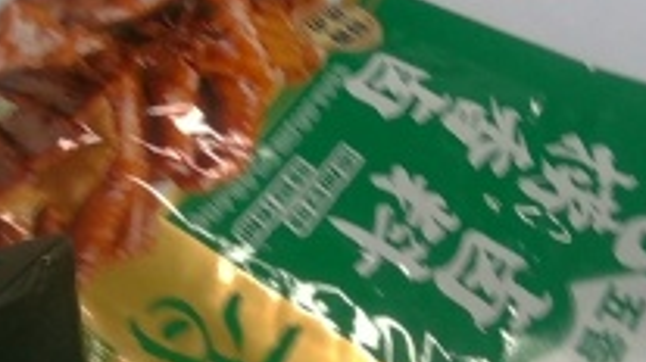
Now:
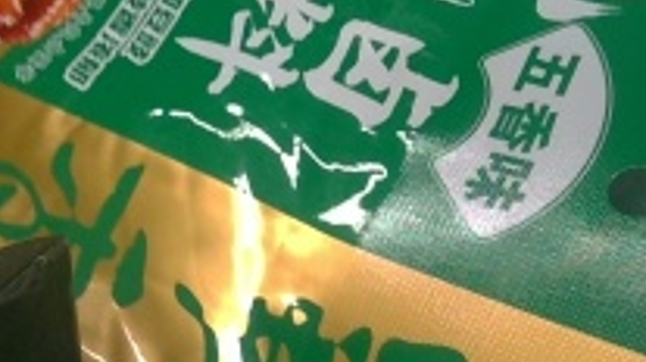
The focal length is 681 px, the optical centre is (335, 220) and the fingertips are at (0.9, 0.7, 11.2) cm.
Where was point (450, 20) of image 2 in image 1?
[548, 247]
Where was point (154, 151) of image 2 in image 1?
[310, 314]
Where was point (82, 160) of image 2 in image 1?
[249, 311]
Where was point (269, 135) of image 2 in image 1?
[403, 318]
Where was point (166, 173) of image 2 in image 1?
[320, 336]
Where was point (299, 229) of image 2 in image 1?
out of view
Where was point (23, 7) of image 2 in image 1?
[196, 160]
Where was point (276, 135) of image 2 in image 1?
[408, 319]
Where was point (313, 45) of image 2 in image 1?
[440, 247]
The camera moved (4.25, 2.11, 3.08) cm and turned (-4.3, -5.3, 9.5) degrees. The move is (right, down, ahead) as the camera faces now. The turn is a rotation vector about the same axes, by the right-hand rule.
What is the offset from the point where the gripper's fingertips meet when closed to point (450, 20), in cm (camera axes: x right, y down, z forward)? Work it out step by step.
Match in image 1: (548, 247)
Lens distortion: small
With the camera's turn undone = (548, 247) rotated by (4.3, 5.3, -9.5) degrees = (617, 154)
Shift in x = 617 - 450 = 167 px
Pixels from centre = 617 - 335 = 282 px
Depth = (focal length · move right - pixels from centre · move ahead) / shift = (681 · 4.25 - 282 · 3.08) / 167 = (2894.25 - 868.56) / 167 = 2025.69 / 167 = 12.1 cm
Right of the camera = (x - centre x) · depth / focal length = (450 - 335) · 12.1 / 681 = 2.0 cm
Down from the camera = (y - centre y) · depth / focal length = (20 - 220) · 12.1 / 681 = -3.6 cm
Offset = (right, down, depth) - fingertips = (2.0, -3.6, 12.1) - (0.9, 0.7, 11.2) = (1.1, -4.3, 0.9) cm
Would closing now pinch that exact spot? no
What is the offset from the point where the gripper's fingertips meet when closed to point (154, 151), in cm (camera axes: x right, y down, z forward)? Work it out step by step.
Match in image 1: (310, 314)
Lens distortion: small
With the camera's turn undone = (310, 314) rotated by (4.3, 5.3, -9.5) degrees = (384, 260)
Shift in x = 384 - 154 = 230 px
Pixels from centre = 384 - 335 = 49 px
Depth = (focal length · move right - pixels from centre · move ahead) / shift = (681 · 4.25 - 49 · 3.08) / 230 = (2894.25 - 150.92) / 230 = 2743.33 / 230 = 11.9 cm
Right of the camera = (x - centre x) · depth / focal length = (154 - 335) · 11.9 / 681 = -3.2 cm
Down from the camera = (y - centre y) · depth / focal length = (151 - 220) · 11.9 / 681 = -1.2 cm
Offset = (right, down, depth) - fingertips = (-3.2, -1.2, 11.9) - (0.9, 0.7, 11.2) = (-4.1, -1.9, 0.7) cm
Would closing now pinch that exact spot? maybe
